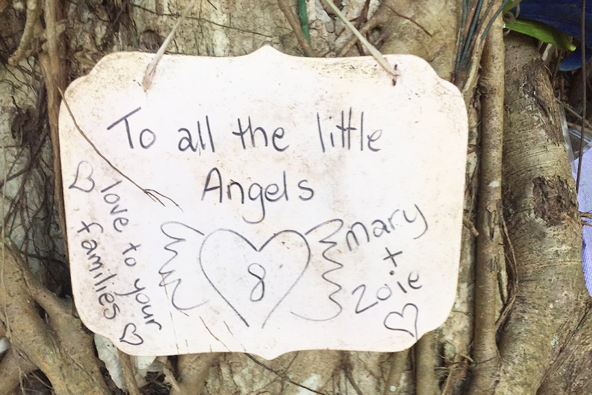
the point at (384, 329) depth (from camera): 0.258 m
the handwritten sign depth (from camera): 0.243 m
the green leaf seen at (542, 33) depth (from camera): 0.318 m
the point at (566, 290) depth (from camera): 0.296 m
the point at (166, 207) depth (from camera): 0.243 m
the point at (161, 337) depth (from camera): 0.260 m
